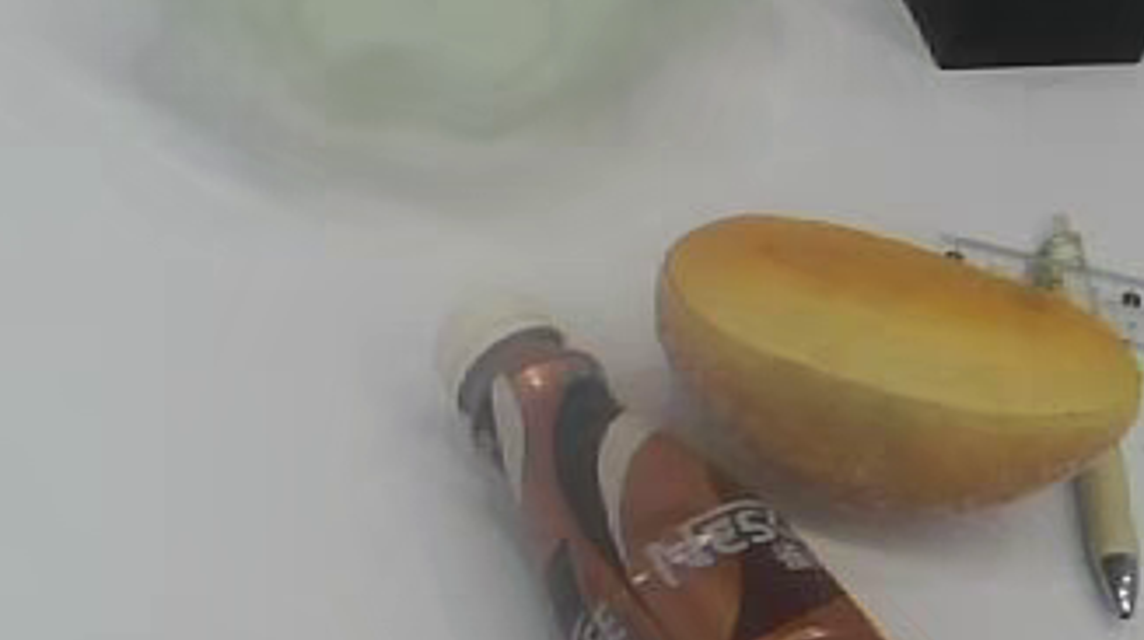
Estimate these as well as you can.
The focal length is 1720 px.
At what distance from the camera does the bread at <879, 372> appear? 414 millimetres.
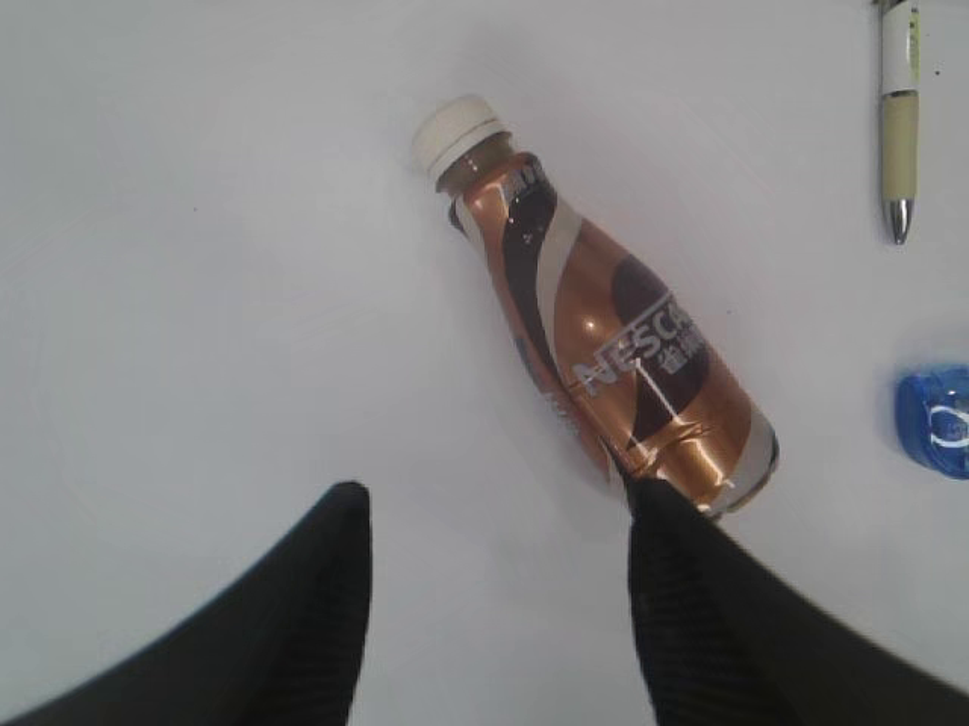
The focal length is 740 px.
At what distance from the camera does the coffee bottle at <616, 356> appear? 238 millimetres.
